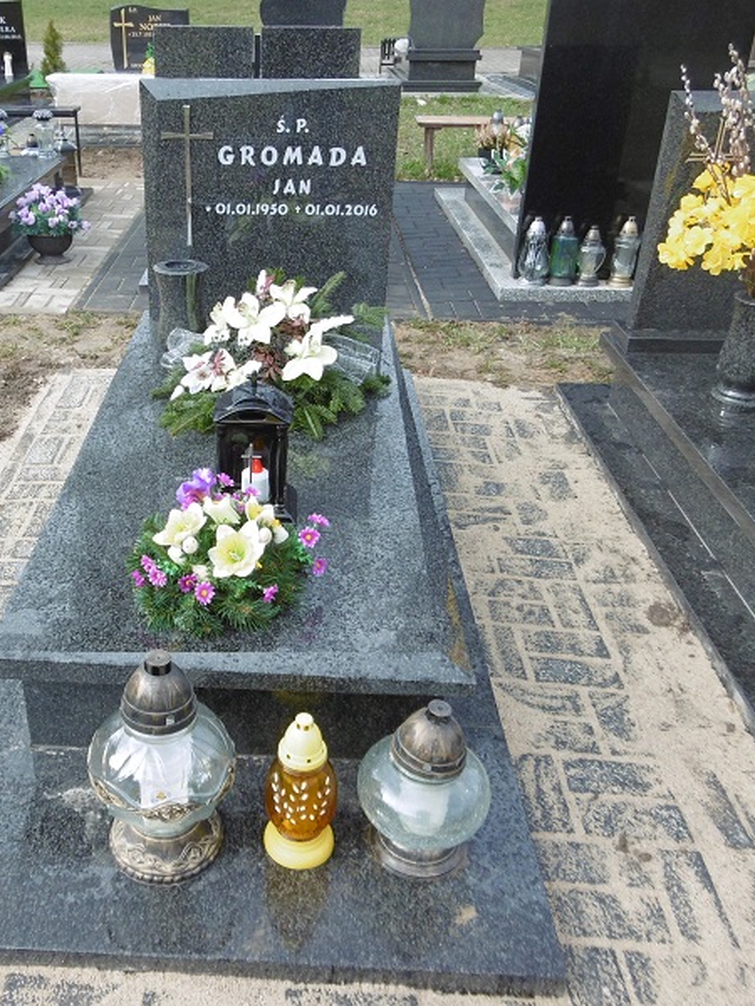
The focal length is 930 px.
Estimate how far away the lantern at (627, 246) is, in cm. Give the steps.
Opposite edges: (632, 216), (619, 284)
Actual span ≈ 31.5 cm
Span in the image = √((632 - 619)² + (284 - 216)²) = 69 px
Distance from the camera = focal length · actual span / span in the image = 930 · 31.5 / 69 = 424.6 cm
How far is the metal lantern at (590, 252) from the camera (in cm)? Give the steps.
Opposite edges: (597, 225), (587, 286)
Actual span ≈ 28.2 cm
Span in the image = √((597 - 587)² + (286 - 225)²) = 62 px
Distance from the camera = focal length · actual span / span in the image = 930 · 28.2 / 62 = 423.0 cm
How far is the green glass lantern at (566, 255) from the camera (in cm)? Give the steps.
Opposite edges: (568, 217), (561, 285)
Actual span ≈ 31.5 cm
Span in the image = √((568 - 561)² + (285 - 217)²) = 68 px
Distance from the camera = focal length · actual span / span in the image = 930 · 31.5 / 68 = 430.8 cm
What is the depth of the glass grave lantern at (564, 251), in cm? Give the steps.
Opposite edges: (568, 217), (561, 285)
Actual span ≈ 31.5 cm
Span in the image = √((568 - 561)² + (285 - 217)²) = 68 px
Distance from the camera = focal length · actual span / span in the image = 930 · 31.5 / 68 = 430.8 cm
